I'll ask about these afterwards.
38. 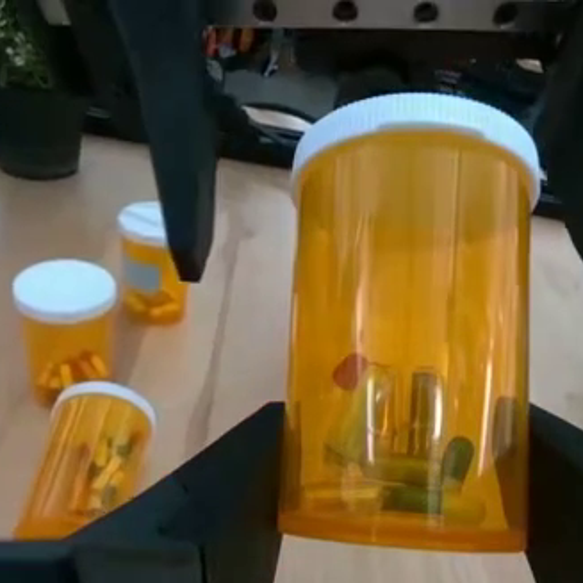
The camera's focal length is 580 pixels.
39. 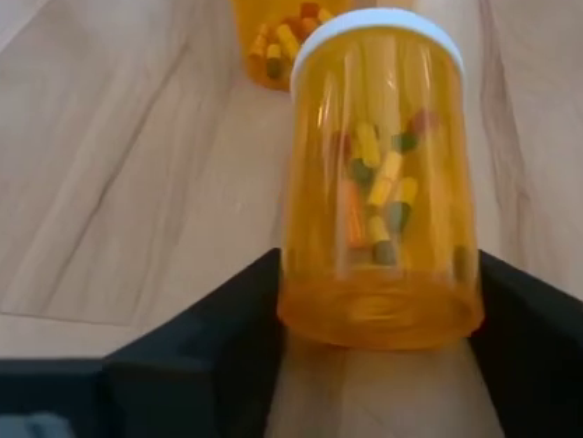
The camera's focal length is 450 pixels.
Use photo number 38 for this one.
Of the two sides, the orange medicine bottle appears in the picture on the right.
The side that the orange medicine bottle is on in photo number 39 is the right.
